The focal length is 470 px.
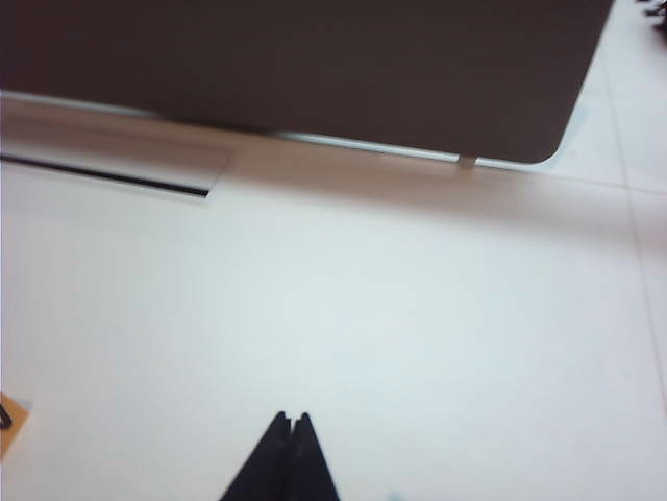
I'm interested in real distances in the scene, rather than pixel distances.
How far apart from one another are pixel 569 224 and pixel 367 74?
30.1 cm

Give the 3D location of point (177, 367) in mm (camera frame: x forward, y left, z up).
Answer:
(462, 157, -115)

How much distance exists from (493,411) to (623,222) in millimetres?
305

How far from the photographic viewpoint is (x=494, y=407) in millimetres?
427

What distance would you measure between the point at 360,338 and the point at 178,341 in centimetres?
18.3

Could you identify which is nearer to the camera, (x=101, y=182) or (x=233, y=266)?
(x=233, y=266)

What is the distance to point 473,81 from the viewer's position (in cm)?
54.1

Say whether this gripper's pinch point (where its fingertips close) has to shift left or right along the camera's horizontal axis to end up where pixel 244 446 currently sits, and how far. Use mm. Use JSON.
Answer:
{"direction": "left", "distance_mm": 73}

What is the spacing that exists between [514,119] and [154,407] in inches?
19.60

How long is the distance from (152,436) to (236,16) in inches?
18.00

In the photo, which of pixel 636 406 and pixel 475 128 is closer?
pixel 636 406

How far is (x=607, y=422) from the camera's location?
0.42m

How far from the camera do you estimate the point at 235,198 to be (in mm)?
617

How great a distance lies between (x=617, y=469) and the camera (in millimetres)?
391

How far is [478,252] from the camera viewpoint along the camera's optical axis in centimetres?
54.6

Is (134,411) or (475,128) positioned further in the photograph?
(475,128)

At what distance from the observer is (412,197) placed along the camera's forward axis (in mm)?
609

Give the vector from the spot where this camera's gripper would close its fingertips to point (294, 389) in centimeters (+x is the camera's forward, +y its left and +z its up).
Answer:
(34.7, 3.3, -9.4)

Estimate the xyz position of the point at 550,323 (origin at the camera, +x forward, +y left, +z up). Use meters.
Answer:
(0.483, -0.214, -0.075)

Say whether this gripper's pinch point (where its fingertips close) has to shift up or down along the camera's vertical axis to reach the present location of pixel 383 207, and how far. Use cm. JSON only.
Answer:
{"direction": "up", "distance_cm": 9.0}

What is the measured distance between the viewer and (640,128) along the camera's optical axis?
69.1cm

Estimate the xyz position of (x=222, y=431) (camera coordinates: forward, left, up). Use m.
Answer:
(0.420, 0.103, -0.161)

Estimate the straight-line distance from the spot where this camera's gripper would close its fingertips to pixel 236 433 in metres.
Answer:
0.35

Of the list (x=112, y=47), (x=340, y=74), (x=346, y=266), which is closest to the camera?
(x=346, y=266)

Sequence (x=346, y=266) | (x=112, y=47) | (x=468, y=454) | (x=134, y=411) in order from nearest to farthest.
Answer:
(x=468, y=454)
(x=134, y=411)
(x=346, y=266)
(x=112, y=47)

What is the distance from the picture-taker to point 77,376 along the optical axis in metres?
0.46

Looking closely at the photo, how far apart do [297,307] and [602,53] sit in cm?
72.7
